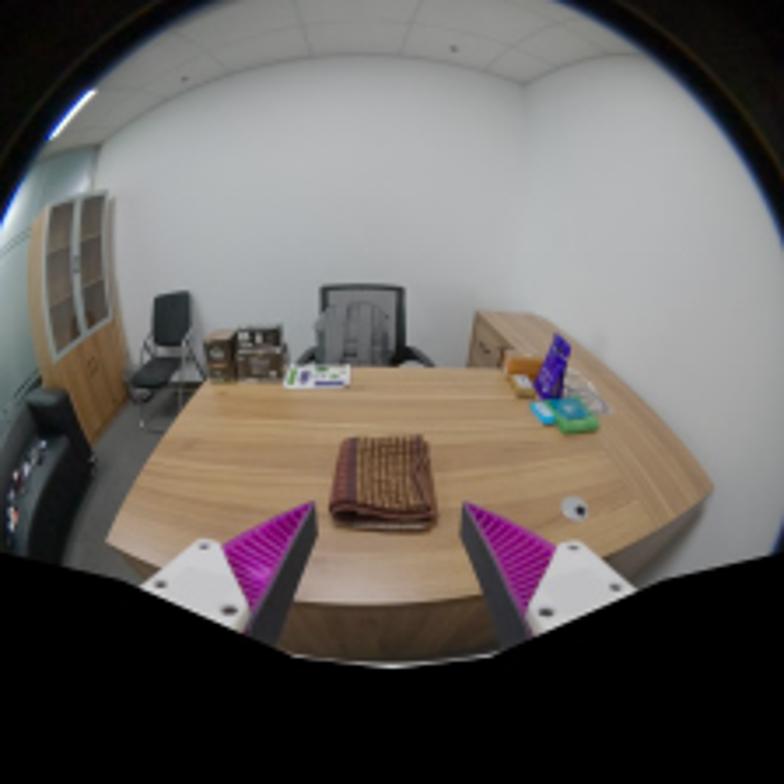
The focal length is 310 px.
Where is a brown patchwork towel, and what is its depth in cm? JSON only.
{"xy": [379, 484], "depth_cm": 51.0}
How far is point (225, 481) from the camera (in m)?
0.523
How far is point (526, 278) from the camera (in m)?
1.852
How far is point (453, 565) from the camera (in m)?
0.416
